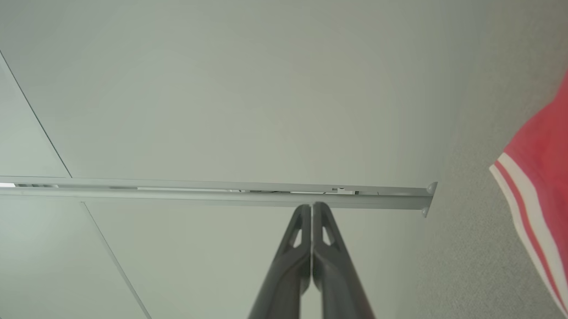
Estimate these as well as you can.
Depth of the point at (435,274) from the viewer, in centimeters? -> Around 33.2 cm.
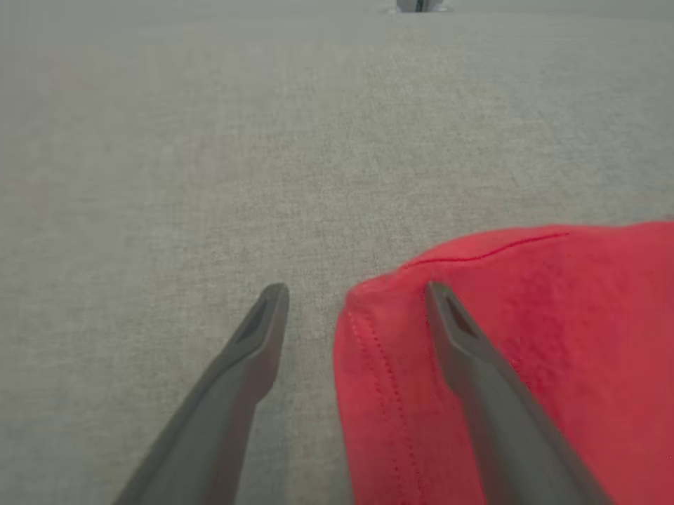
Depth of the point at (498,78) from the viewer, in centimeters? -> Around 19.3 cm.
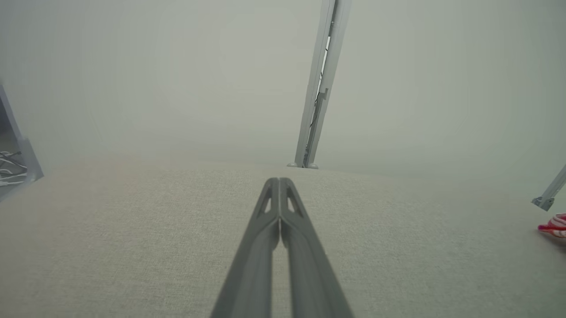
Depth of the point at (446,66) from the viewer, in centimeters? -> Around 63.5 cm.
